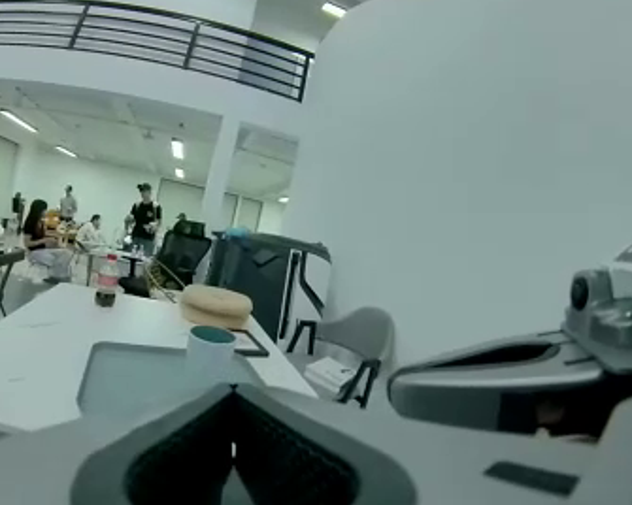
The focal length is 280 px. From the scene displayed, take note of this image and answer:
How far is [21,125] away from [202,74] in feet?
14.006

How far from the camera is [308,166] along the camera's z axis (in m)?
2.959

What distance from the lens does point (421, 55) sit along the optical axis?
5.415ft

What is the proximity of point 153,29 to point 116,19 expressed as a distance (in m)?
0.528

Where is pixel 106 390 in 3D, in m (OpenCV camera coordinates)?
(-0.321, 0.233, 0.348)

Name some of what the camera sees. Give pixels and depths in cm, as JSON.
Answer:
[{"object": "cup", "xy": [210, 345], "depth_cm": 40.3}]

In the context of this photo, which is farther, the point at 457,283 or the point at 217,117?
the point at 217,117

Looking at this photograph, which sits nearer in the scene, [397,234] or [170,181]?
[397,234]

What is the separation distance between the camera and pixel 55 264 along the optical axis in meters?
2.366

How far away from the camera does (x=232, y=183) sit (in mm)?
5739

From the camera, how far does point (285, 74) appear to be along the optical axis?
3.352 metres

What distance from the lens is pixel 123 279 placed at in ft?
6.246

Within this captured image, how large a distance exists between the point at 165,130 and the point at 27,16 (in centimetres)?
270.9

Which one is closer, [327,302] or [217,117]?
[327,302]

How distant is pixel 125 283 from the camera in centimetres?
186.6

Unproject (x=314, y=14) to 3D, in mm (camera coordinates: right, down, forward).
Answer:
(202, -3704, 3774)

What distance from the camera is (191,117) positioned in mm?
3201

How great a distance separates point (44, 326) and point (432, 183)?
1693mm
